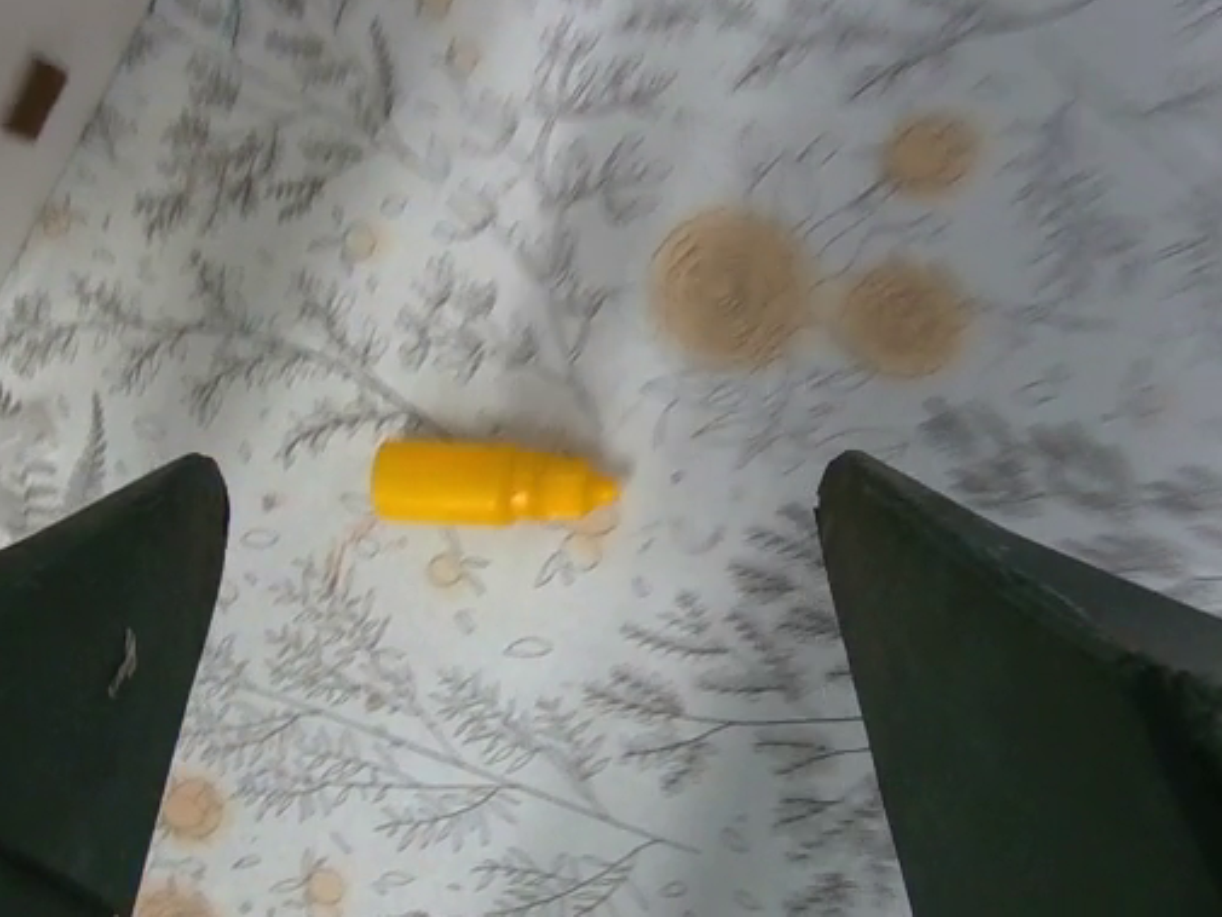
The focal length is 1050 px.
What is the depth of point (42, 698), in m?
0.094
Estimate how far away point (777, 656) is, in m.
0.255
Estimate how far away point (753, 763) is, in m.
0.257
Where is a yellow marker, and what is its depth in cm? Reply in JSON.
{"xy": [441, 480], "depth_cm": 25.9}
